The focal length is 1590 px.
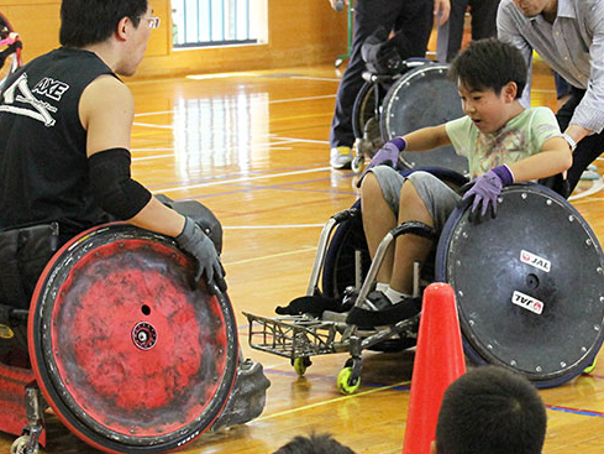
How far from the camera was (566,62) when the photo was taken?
5.29 meters

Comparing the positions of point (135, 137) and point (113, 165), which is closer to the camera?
point (113, 165)

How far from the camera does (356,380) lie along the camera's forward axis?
4680 millimetres

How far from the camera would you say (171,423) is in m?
4.16

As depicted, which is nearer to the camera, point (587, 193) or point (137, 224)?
point (137, 224)

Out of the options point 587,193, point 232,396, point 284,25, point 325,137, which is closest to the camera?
point 232,396

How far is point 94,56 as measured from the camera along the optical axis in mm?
4181

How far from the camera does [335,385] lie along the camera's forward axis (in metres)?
4.81

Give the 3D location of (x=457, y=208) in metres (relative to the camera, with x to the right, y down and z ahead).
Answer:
(0.45, -0.05, 4.60)

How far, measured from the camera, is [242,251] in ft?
22.0

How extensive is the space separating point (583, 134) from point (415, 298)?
90 cm

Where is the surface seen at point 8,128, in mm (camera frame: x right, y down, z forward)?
(-766, -258, 4204)

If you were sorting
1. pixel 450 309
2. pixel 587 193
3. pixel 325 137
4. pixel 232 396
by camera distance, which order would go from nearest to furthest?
pixel 450 309, pixel 232 396, pixel 587 193, pixel 325 137

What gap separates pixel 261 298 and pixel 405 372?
0.98m

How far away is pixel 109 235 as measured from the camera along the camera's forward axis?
160 inches

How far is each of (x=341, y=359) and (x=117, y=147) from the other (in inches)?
54.9

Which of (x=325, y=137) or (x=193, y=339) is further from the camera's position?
(x=325, y=137)

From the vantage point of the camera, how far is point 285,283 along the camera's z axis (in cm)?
603

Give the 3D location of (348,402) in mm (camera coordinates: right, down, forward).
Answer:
(135, 504, 4589)

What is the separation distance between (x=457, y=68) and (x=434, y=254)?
56 centimetres

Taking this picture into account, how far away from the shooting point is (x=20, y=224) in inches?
165

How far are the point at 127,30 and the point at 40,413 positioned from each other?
3.34 feet

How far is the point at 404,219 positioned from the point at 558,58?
38.8 inches
